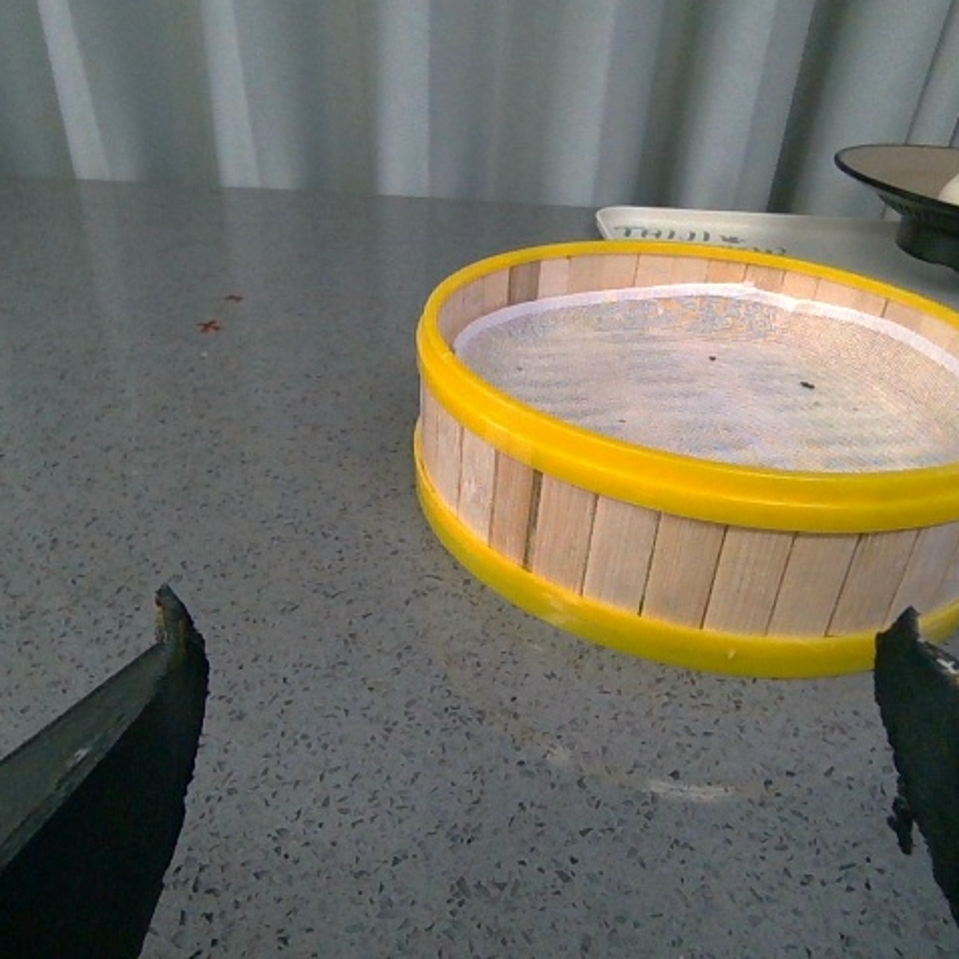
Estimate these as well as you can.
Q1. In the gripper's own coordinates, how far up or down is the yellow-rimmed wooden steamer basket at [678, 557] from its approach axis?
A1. The up/down move of the end effector in its own frame that lines it up with the yellow-rimmed wooden steamer basket at [678, 557] is 5.5 centimetres down.

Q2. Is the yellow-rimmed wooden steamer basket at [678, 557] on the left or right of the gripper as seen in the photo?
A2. To line up with the yellow-rimmed wooden steamer basket at [678, 557], the gripper must shift right.

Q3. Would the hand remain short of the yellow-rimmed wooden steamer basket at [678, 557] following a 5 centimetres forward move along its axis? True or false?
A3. True.

